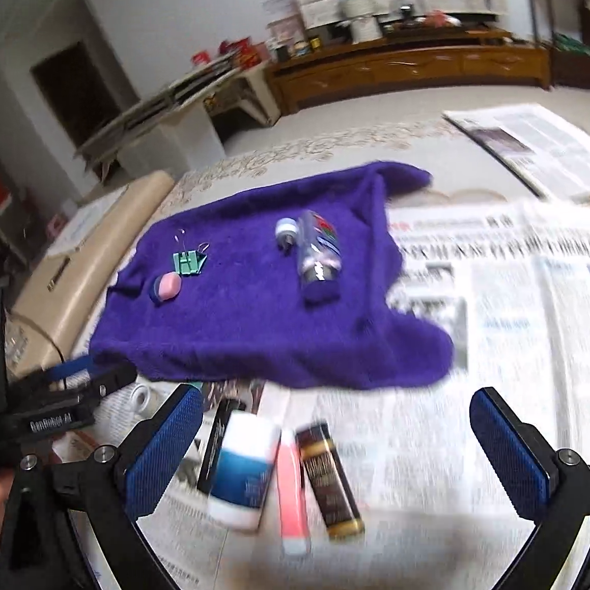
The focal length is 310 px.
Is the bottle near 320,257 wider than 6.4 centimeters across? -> no
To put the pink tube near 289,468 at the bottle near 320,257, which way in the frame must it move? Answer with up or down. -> up
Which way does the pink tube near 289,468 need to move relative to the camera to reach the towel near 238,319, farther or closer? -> farther
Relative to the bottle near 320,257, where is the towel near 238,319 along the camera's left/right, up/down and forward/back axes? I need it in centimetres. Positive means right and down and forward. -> (-7.6, 5.1, 2.9)
